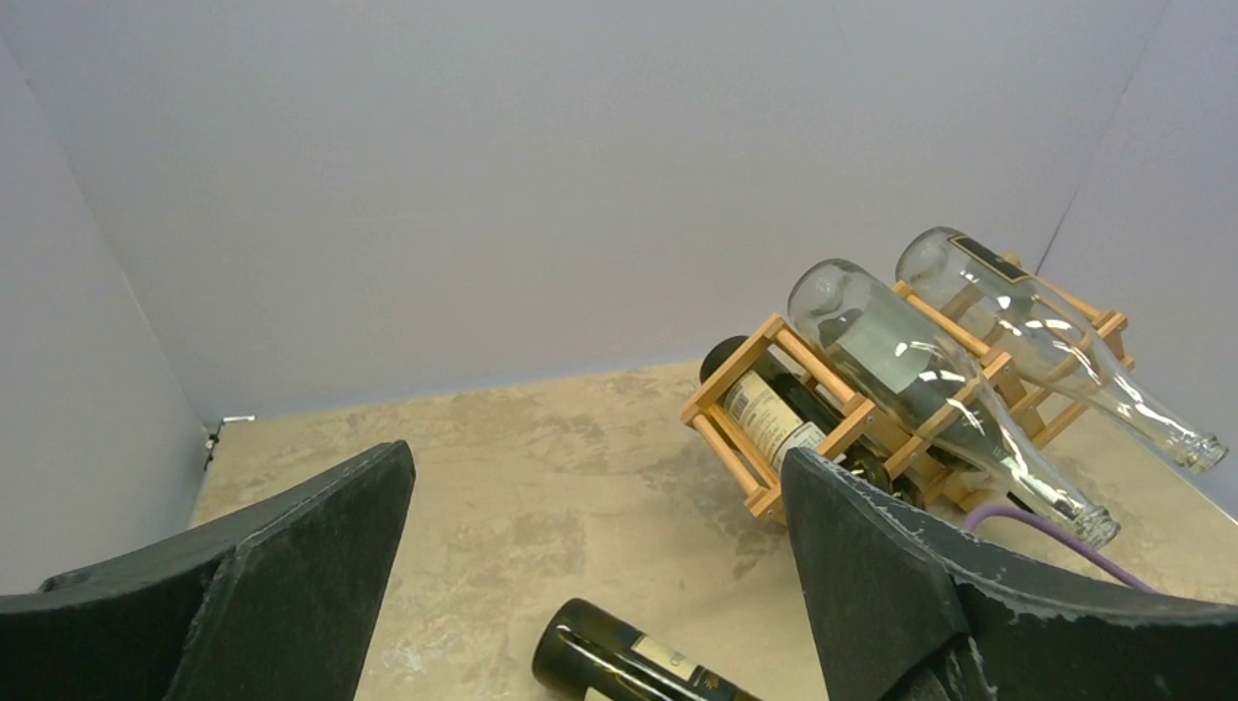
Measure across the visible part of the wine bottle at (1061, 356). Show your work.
Real span ≈ 6.7 cm
Edges: (1040, 384), (1088, 322)
Span in the image = √((1088 − 1040)² + (384 − 322)²) = 78 px
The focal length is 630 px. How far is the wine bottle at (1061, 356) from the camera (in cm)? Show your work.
Distance = focal length × real span / span in the image = 630 × 6.7 / 78 = 54.1 cm
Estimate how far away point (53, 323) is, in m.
0.536
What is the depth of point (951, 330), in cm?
55.8
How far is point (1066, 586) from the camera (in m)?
0.070
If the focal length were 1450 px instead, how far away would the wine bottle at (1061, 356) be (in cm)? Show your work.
Distance = focal length × real span / span in the image = 1450 × 6.7 / 78 = 124.6 cm
